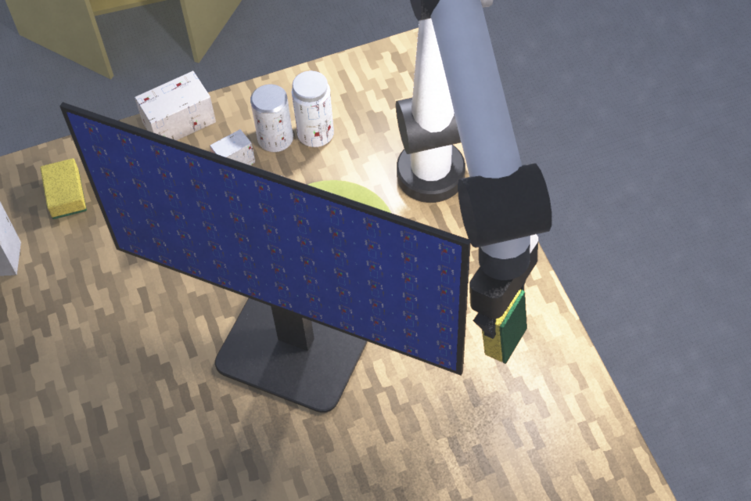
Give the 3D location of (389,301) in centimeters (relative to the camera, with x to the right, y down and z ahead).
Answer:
(1.9, 7.3, 176.0)

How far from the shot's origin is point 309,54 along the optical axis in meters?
3.422

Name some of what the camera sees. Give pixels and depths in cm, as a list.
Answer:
- box [235, 148]: 220.8 cm

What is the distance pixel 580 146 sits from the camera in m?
3.222

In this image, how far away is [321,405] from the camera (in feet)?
6.529

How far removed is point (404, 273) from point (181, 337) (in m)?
0.554

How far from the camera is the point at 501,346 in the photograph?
6.018ft

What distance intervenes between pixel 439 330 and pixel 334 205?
0.280 meters

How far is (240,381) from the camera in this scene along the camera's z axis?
2.023 m

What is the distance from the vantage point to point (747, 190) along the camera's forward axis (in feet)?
10.274

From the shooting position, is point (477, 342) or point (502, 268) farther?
point (477, 342)

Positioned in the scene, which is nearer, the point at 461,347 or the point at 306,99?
the point at 461,347

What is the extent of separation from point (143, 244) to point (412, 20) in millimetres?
1724

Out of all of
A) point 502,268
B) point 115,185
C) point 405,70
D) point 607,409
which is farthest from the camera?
point 405,70

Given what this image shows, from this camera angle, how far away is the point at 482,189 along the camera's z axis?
1600 millimetres

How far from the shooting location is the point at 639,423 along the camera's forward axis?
9.198 ft

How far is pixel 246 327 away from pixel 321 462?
0.272m

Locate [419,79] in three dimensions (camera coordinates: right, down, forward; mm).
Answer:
(69, -265, 1919)
